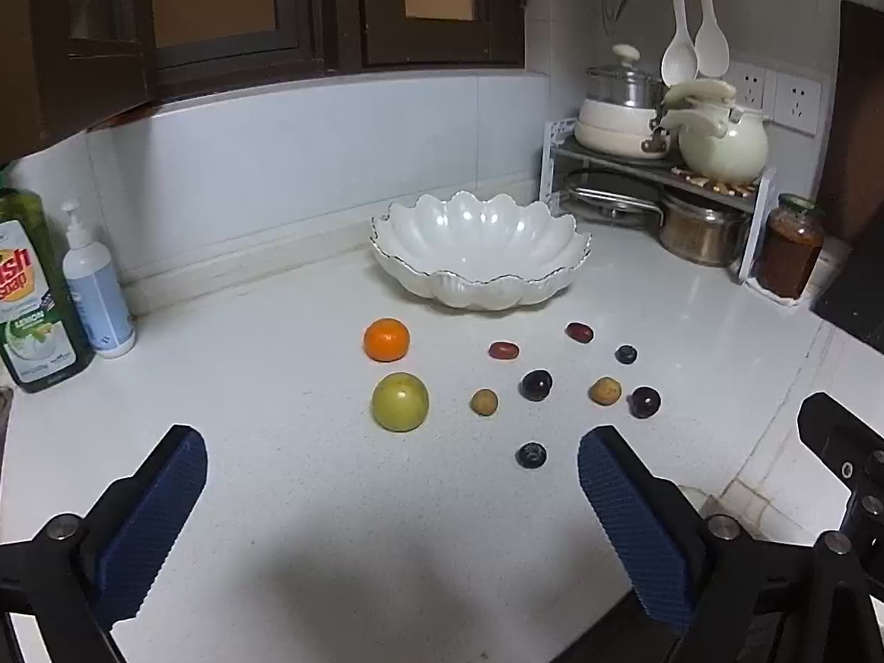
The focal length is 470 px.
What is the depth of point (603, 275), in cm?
61.3
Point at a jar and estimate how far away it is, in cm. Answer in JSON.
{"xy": [792, 231], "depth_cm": 48.3}
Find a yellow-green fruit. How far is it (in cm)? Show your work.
Position in the image: (399, 400)
Edges: (400, 372), (400, 431)
Apparent span = 431 - 372 = 59 px
Real span ~ 4.8 cm
Depth = focal length * real span / apparent span = 470 * 4.8 / 59 = 38.2 cm
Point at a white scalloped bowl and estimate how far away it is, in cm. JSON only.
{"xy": [466, 252], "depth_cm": 66.3}
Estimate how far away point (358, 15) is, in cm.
62.4
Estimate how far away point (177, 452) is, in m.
0.096
